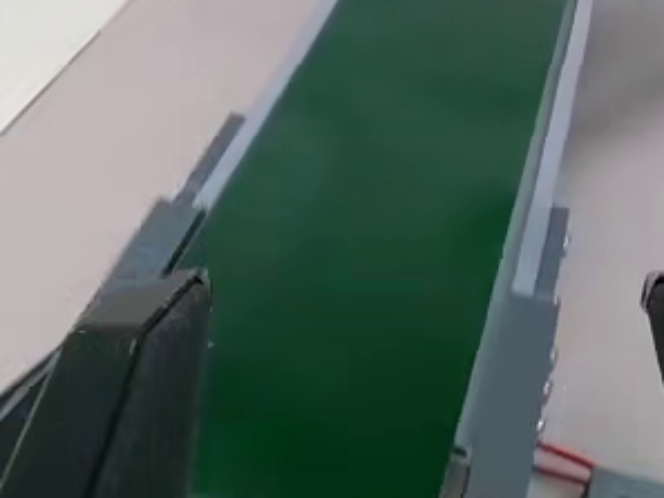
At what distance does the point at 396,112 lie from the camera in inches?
10.44

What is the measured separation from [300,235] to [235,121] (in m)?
0.05

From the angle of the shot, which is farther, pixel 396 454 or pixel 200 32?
pixel 200 32

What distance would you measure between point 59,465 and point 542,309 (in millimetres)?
164

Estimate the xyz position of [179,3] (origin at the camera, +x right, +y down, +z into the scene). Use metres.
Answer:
(-0.075, -0.122, 0.438)

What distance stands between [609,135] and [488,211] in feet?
0.51

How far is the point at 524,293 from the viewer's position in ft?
0.71

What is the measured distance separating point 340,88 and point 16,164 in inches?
5.88

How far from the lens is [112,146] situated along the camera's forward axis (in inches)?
14.16

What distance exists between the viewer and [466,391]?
19.6 cm

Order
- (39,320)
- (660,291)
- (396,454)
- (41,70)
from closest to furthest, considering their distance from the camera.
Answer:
1. (660,291)
2. (396,454)
3. (39,320)
4. (41,70)

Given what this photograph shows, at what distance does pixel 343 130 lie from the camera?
25.8 centimetres

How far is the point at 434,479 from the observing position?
181 mm

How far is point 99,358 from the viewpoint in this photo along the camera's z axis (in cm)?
7.4

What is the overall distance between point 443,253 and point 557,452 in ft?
0.25

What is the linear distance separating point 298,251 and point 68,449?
0.16 meters

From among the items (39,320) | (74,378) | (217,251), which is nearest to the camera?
(74,378)

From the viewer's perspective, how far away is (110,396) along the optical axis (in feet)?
0.23

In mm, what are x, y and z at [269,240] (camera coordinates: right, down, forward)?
(-16, -2, 226)

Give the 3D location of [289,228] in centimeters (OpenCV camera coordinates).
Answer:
(-1.1, -0.5, 22.9)

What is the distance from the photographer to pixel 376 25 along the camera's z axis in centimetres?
29.7

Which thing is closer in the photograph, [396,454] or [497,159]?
[396,454]

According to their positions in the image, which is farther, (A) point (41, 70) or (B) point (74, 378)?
(A) point (41, 70)
